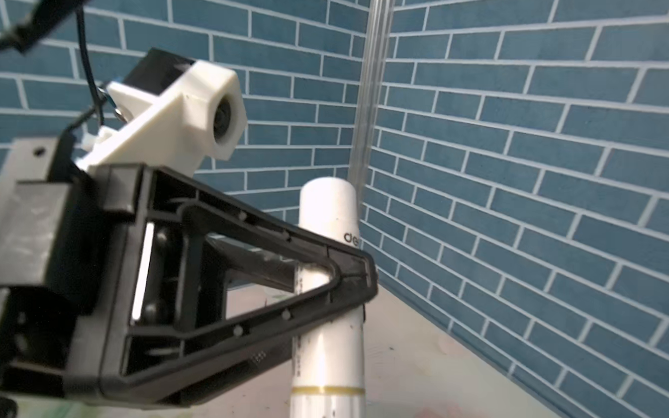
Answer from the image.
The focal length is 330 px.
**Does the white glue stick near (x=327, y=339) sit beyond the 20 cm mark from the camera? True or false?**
False.

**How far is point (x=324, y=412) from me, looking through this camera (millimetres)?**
94

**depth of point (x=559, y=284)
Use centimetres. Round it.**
50

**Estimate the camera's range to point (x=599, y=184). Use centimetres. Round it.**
47

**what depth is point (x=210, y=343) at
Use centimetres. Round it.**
9

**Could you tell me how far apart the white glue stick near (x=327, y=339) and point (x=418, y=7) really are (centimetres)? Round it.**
71

